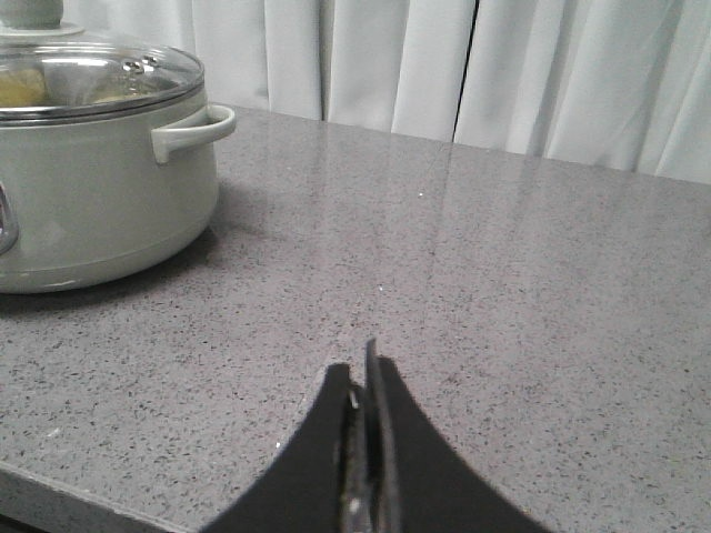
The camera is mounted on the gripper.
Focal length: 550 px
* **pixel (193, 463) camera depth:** 287 millimeters
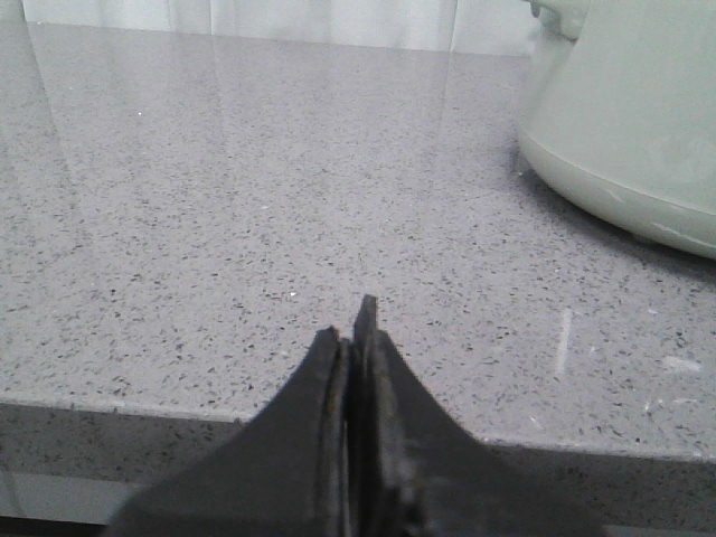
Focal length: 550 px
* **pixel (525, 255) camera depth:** 282 millimeters
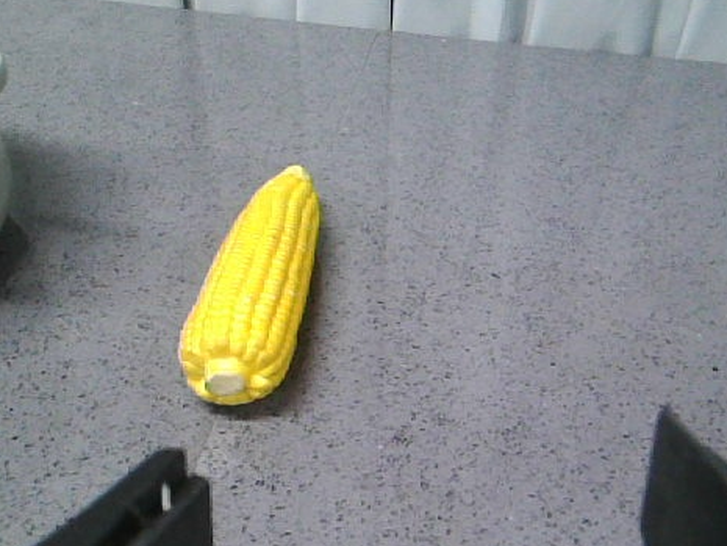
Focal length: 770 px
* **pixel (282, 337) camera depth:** 342 millimeters
